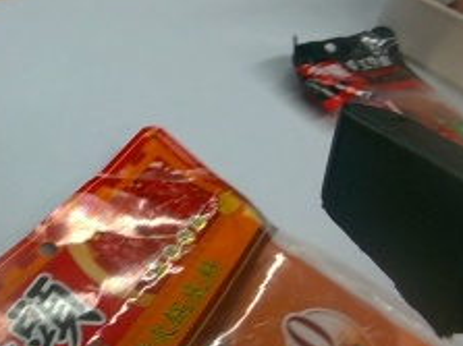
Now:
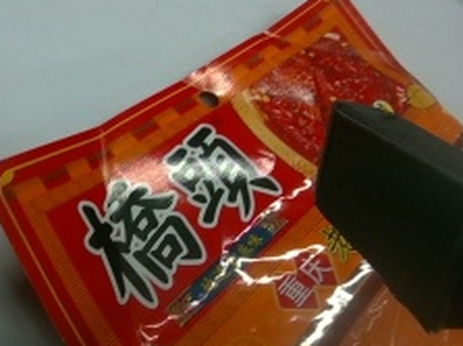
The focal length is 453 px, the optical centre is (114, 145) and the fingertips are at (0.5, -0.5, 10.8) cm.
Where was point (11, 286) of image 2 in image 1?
out of view
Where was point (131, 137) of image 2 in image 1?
out of view
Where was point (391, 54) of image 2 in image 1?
[207, 168]
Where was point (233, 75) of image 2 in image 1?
[71, 221]
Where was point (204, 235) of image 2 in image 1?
out of view
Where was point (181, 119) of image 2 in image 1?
[23, 273]
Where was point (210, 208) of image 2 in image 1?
out of view
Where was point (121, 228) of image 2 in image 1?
out of view
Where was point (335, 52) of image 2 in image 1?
[159, 178]
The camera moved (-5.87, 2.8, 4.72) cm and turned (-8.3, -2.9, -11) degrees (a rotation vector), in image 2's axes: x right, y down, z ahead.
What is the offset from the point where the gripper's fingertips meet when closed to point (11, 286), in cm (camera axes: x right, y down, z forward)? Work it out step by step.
Same point in image 1: out of view, so can't triangulate
Estimated depth ≈ 11.8 cm
Right of the camera = (x - centre x) · depth / focal length = (11 - 114) · 11.8 / 453 = -2.7 cm
Down from the camera = (y - centre y) · depth / focal length = (286 - 145) · 11.8 / 453 = 3.7 cm
Offset = (right, down, depth) - fingertips = (-2.7, 3.7, 11.8) - (0.5, -0.5, 10.8) = (-3.2, 4.2, 1.0) cm
Would closing now pinch that exact spot? no
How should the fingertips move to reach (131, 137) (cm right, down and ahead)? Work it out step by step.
Same point in image 1: out of view, so can't triangulate
Estimated depth ≈ 14.2 cm
Right of the camera = (x - centre x) · depth / focal length = (131 - 114) · 14.2 / 453 = 0.5 cm
Down from the camera = (y - centre y) · depth / focal length = (137 - 145) · 14.2 / 453 = -0.3 cm
Offset = (right, down, depth) - fingertips = (0.5, -0.3, 14.2) - (0.5, -0.5, 10.8) = (0.0, 0.2, 3.4) cm
Would closing now pinch that exact spot? no
